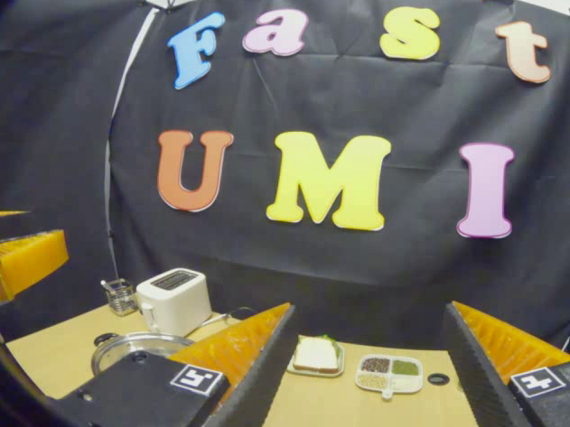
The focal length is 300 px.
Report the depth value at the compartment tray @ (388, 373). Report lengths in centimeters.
Somewhere near 57.6 cm.
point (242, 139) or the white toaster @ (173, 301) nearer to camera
The white toaster @ (173, 301), it seems.
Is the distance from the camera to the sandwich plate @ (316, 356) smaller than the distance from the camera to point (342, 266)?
yep
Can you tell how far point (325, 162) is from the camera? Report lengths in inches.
Around 33.7 in.
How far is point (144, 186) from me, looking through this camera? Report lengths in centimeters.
I'd estimate 101.2 cm.
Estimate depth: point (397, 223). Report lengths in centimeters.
About 78.6 cm from the camera.
